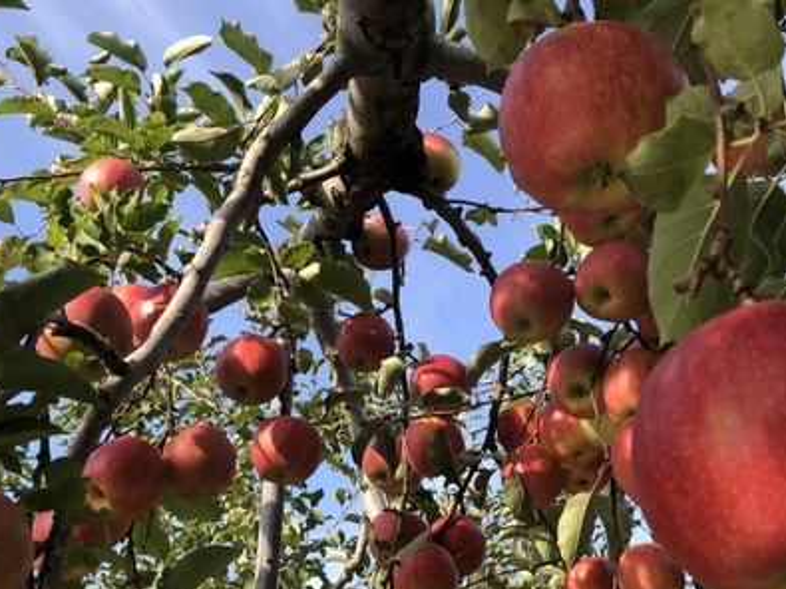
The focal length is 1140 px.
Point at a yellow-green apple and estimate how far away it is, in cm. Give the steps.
Location: (576, 96)
Edge pixels: (536, 199), (631, 24)
Size in the image = √((631 − 536)² + (199 − 24)²) = 199 px
Real size ≈ 7.7 cm
Distance from the camera = focal length × real size / size in the image = 1140 × 7.7 / 199 = 44.1 cm
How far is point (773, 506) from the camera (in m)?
0.337
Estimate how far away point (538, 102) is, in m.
0.445
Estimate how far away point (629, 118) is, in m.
0.430
